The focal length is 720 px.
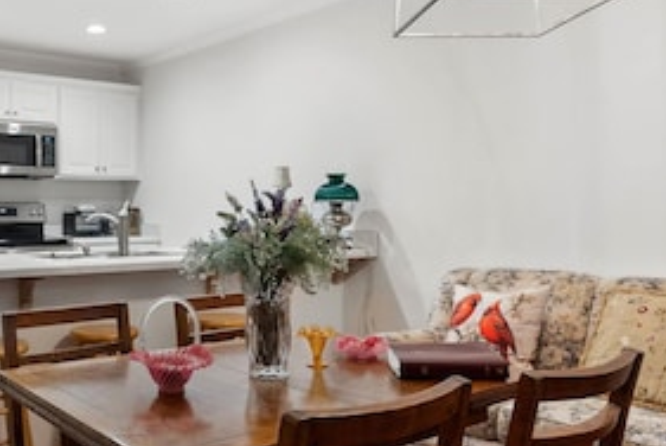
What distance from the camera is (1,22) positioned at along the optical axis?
466 centimetres

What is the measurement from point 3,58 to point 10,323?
14.3ft

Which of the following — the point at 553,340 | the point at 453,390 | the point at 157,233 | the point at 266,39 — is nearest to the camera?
the point at 453,390

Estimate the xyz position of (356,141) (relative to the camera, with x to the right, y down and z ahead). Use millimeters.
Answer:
(109, -500, 4473)

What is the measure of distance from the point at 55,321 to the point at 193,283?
166 cm

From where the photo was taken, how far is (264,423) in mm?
1532

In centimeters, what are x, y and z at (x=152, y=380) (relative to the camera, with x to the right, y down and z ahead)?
(-46, 40, 177)

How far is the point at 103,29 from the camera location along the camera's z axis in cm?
503

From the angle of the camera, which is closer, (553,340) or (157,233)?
(553,340)

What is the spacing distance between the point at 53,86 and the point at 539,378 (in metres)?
5.11

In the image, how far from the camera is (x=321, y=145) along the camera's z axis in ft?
15.3

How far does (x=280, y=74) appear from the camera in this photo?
491cm

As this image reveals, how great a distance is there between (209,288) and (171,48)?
9.57ft

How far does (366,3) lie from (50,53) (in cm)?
287

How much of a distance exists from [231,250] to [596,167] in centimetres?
224

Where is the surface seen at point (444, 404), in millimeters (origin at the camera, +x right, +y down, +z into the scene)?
(175, 309, 1322)

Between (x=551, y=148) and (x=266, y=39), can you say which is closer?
(x=551, y=148)

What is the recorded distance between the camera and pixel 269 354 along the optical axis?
1917 millimetres

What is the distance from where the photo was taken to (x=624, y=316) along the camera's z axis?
10.3 feet

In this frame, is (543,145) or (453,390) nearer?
(453,390)

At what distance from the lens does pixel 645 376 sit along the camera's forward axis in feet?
9.73

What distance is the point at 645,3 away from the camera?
339 centimetres

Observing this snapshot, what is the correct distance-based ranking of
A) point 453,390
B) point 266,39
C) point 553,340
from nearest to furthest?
1. point 453,390
2. point 553,340
3. point 266,39
